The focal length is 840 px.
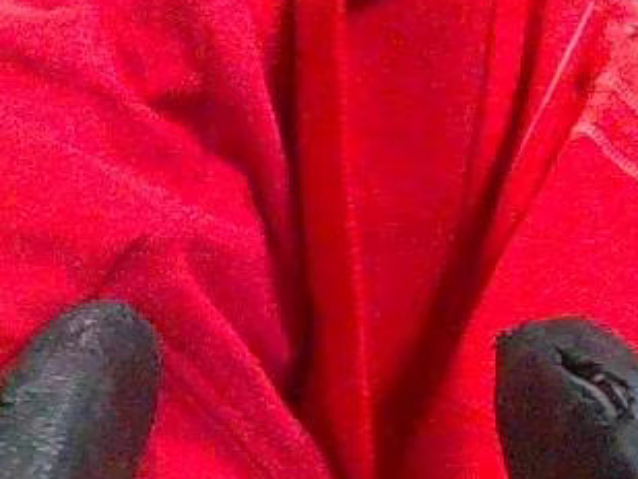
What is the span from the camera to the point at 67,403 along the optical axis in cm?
7.2

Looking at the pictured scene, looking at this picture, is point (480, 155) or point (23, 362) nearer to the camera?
point (23, 362)

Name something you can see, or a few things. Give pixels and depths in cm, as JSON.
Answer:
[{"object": "red shirt", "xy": [126, 143], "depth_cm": 11.6}]

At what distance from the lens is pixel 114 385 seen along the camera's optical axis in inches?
3.30

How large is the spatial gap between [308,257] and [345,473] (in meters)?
0.032

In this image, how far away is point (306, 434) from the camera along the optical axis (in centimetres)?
11.9

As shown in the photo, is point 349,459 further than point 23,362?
Yes

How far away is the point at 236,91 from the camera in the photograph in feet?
0.396

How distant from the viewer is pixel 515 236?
13.5 centimetres

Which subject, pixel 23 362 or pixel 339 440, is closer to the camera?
pixel 23 362

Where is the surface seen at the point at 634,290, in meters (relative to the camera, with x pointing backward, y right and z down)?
(-0.138, 0.050, 0.008)

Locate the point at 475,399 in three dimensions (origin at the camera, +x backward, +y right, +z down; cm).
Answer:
(-12.6, 2.3, 2.4)

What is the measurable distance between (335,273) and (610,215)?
4.9 centimetres

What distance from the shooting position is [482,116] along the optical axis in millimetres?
145

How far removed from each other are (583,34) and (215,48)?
0.068 meters

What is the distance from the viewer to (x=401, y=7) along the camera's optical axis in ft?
0.475

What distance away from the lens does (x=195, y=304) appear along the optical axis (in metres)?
0.107
